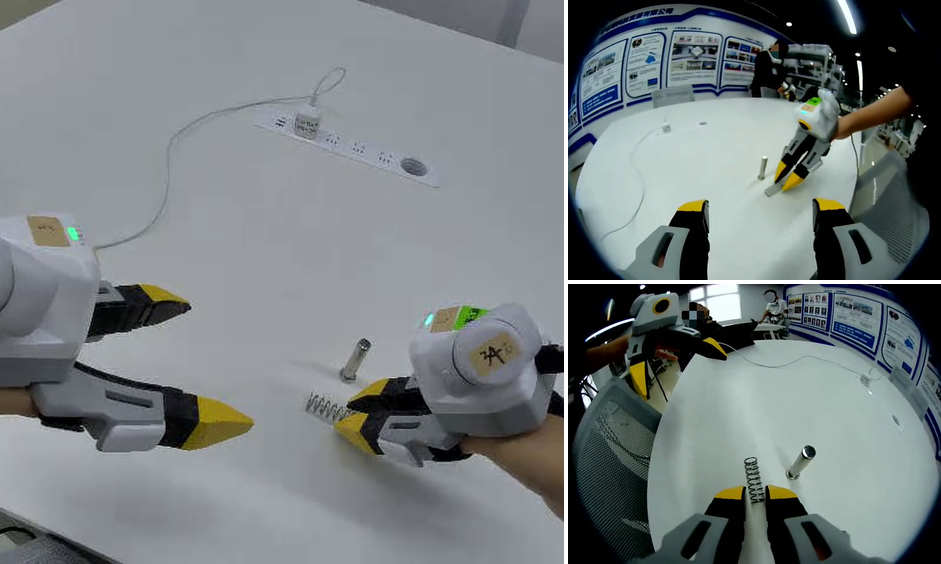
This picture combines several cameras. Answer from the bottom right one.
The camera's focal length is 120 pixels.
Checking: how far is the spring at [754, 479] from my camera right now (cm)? Around 12.9 cm.
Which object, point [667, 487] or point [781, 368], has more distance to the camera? Point [781, 368].
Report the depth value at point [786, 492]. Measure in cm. Around 8.6 cm.
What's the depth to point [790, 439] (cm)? Around 16.5 cm.
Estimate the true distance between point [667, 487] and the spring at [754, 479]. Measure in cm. Around 12.1 cm.
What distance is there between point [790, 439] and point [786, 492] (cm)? Around 8.9 cm.
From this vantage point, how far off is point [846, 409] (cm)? Around 20.0 cm.
